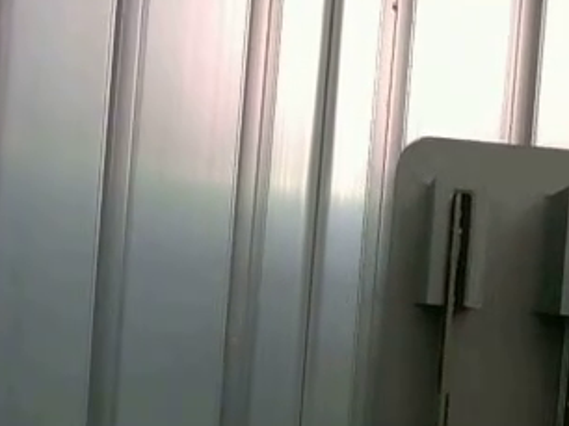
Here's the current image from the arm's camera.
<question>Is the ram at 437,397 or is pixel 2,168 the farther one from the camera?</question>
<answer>pixel 2,168</answer>
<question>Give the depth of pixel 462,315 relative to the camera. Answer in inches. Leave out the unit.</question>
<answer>8.3</answer>
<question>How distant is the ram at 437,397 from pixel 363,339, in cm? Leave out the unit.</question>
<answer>2.9</answer>
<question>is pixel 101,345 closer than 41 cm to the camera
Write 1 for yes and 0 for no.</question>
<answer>1</answer>
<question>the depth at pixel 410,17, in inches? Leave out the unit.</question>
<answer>9.1</answer>
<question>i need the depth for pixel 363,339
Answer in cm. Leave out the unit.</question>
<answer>22.0</answer>
